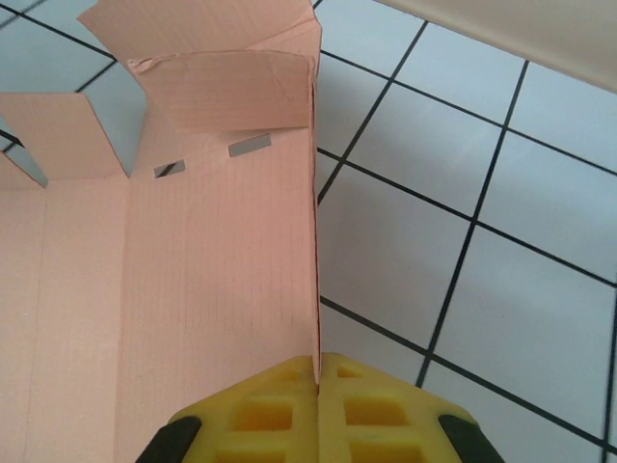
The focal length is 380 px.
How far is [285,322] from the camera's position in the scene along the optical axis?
11.8 cm

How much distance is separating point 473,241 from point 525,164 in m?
0.09

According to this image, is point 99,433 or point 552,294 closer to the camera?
point 99,433

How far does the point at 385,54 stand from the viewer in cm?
33.4

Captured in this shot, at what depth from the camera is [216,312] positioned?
0.13 metres

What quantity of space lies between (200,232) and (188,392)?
5.7 cm

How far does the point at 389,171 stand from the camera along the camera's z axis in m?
0.27

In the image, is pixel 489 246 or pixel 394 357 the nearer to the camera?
pixel 394 357

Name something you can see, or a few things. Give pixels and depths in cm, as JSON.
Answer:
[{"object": "box", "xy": [212, 281], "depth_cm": 13.6}]

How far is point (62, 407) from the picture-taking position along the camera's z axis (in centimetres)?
16.0

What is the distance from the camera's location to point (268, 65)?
0.11 m

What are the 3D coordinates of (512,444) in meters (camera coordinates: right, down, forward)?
(0.106, 0.108, 0.196)

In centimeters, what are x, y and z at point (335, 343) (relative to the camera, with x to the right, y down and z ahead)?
(1.5, 6.0, 21.2)

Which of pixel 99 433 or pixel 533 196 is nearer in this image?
pixel 99 433

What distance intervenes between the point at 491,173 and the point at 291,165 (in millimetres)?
211

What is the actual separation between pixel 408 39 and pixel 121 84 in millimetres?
250

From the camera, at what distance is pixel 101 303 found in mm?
172

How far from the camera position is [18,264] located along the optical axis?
184mm
